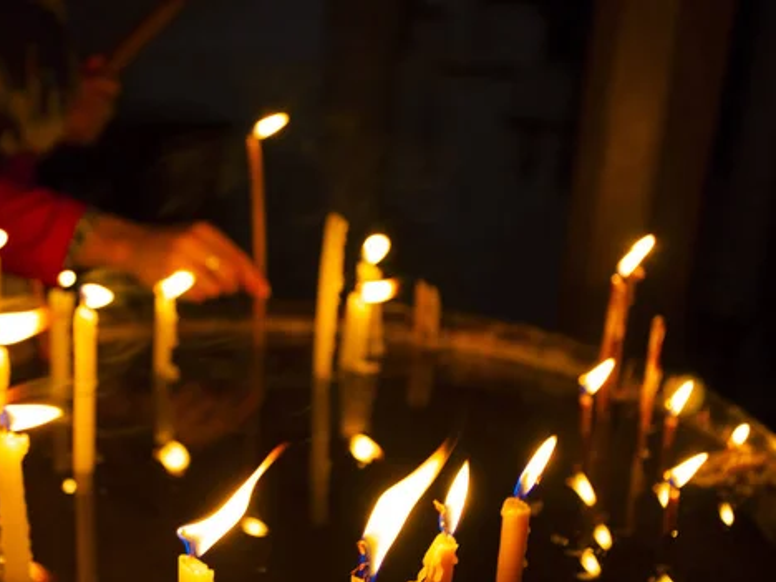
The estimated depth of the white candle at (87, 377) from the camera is 1.48 meters.
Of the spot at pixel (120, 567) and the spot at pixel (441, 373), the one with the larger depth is the spot at pixel (441, 373).
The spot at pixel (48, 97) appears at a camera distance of 1.98 meters.
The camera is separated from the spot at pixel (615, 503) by 1.47 meters.
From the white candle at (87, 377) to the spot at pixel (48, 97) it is 0.59 meters.
